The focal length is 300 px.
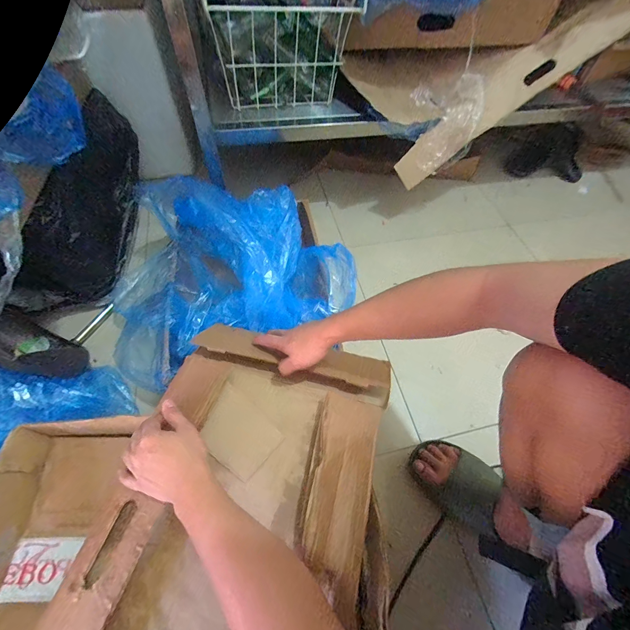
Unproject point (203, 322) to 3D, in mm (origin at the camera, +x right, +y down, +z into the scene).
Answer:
(-258, 18, 708)

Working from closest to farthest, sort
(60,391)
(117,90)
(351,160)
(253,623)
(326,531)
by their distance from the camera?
(253,623) → (326,531) → (60,391) → (117,90) → (351,160)

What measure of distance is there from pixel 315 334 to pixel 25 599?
23.33 inches

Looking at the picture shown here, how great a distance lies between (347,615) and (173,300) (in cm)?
64.5

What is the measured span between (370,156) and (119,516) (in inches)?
43.82

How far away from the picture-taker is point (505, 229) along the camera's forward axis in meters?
1.070

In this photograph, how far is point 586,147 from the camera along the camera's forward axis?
1.272 m

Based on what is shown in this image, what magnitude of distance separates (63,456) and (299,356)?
1.613 feet

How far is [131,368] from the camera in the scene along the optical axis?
620 mm

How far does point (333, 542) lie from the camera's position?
407 millimetres

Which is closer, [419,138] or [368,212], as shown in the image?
[419,138]

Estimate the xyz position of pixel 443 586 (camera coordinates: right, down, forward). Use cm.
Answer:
(23.6, 49.7, 54.2)

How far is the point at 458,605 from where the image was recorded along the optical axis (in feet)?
1.714

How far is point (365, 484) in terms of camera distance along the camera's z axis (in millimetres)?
457

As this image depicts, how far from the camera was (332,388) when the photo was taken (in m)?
0.549

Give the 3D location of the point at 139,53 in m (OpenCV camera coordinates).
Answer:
(-0.464, -0.691, 0.818)

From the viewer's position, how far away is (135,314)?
0.683 metres

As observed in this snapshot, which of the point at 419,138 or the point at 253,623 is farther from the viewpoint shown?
the point at 419,138

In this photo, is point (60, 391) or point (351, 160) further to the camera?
point (351, 160)

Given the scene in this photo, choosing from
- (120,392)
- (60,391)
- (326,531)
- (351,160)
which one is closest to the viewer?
(326,531)

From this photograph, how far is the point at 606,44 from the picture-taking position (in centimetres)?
95.6

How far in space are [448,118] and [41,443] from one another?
1208 mm

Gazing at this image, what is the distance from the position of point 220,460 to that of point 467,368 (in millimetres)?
605
